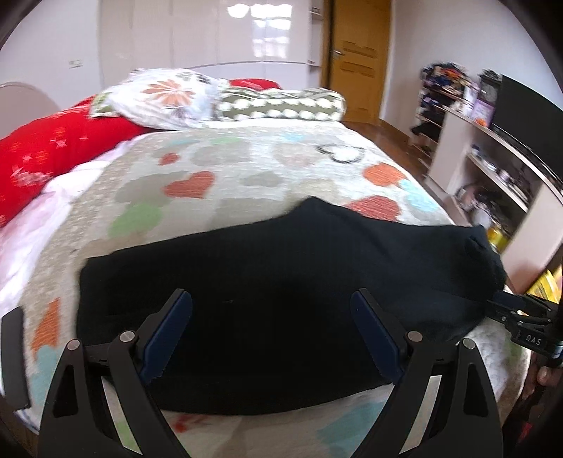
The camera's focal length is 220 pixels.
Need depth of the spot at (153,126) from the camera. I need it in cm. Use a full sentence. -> Seen from the camera, the spot at (153,126) lies at a depth of 54.2cm.
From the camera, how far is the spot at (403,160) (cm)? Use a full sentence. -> From the viewpoint of this photo, the spot at (403,160) is 173.3cm away.
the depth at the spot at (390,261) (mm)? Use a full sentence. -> The camera sees the spot at (390,261) at a depth of 205mm.
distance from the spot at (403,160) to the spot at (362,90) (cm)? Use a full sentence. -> The distance from the spot at (403,160) to the spot at (362,90) is 128.3cm.
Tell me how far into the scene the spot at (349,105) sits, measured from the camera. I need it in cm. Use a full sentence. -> The spot at (349,105) is at a depth of 237.8cm.
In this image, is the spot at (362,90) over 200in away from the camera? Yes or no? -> no
